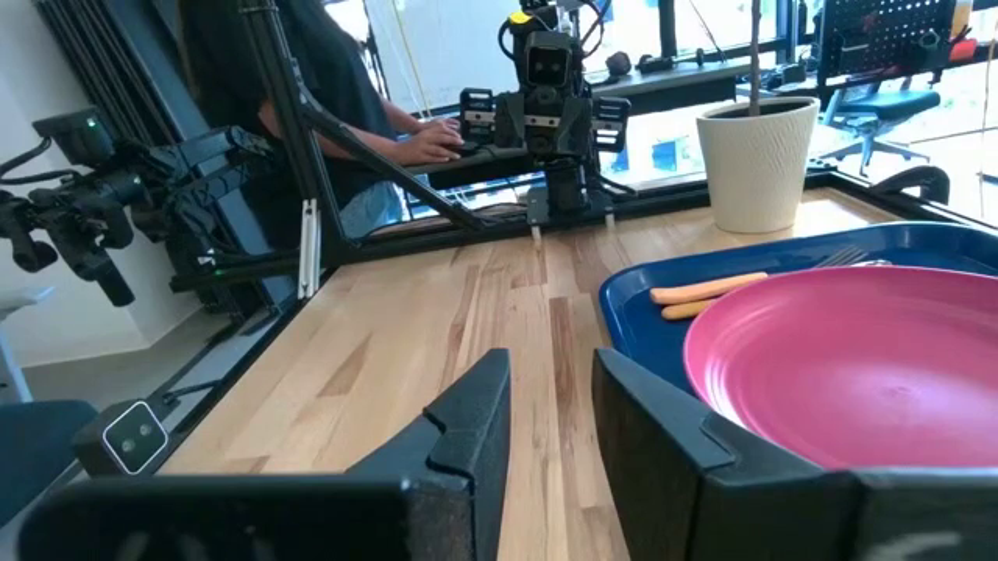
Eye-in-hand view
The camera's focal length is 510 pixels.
(1) Give the lateral move that would center the gripper on the plate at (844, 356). Roughly is fine.
Solution: 22 cm to the right.
(2) Distance from the jaw tips to the plate along the approach axis? Roughly is fine.
Solution: 22 cm.
